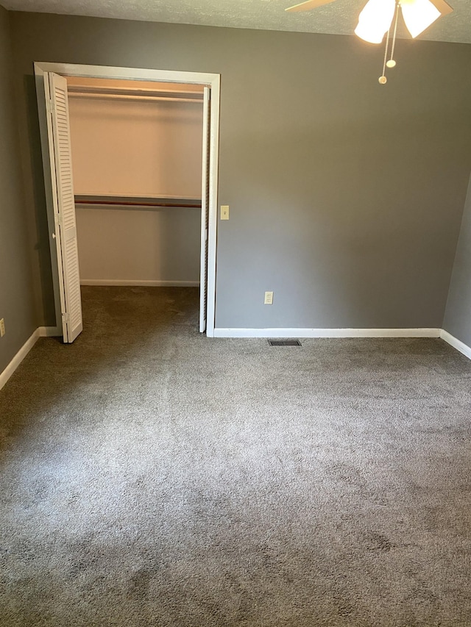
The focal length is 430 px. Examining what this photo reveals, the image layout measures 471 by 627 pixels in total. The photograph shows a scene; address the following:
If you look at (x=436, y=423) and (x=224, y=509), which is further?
(x=436, y=423)

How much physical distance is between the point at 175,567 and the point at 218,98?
3.14 m

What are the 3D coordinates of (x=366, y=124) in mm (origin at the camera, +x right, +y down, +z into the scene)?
(1073, -1545, 3537)

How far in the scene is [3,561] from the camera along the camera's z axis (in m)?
1.67

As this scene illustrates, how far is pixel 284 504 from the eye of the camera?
2.02 meters

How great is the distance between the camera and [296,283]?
389 cm

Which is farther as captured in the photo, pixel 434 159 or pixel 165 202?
pixel 165 202

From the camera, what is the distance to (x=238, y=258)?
376 cm

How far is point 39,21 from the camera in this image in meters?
3.09

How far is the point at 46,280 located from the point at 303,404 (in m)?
2.37

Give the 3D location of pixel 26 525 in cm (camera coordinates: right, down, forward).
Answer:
(-89, 90, 184)

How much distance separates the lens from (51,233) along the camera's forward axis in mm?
3504

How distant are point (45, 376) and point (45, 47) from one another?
7.85 ft

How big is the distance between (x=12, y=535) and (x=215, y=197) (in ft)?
8.87

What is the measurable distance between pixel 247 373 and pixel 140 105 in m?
3.39

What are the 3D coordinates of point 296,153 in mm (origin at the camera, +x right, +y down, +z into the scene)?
(497, -1307, 3545)

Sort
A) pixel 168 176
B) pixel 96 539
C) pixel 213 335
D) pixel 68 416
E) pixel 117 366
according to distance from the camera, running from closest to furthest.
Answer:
pixel 96 539
pixel 68 416
pixel 117 366
pixel 213 335
pixel 168 176

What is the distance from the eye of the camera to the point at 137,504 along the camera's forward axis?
1986mm

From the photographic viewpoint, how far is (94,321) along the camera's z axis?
13.9ft

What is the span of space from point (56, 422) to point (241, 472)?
117cm

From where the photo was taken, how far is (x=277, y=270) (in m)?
3.83

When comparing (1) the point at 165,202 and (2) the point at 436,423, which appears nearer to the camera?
(2) the point at 436,423

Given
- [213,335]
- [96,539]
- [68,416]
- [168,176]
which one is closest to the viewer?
[96,539]
